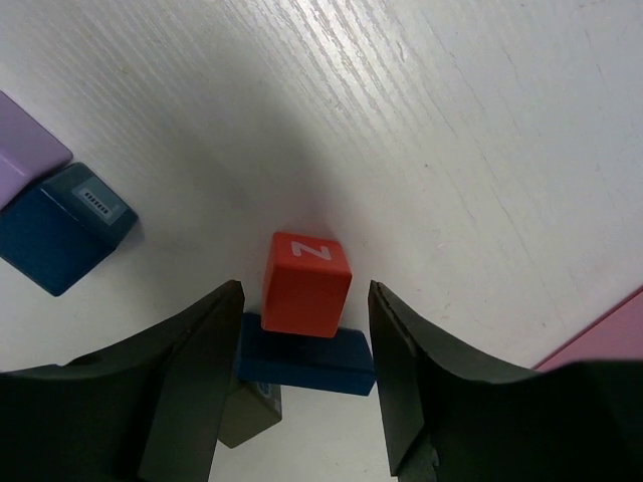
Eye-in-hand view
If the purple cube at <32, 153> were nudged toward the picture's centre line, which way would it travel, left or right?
right

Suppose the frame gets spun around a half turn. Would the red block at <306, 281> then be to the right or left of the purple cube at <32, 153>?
left

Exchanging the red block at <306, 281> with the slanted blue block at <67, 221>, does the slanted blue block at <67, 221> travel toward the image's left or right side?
right

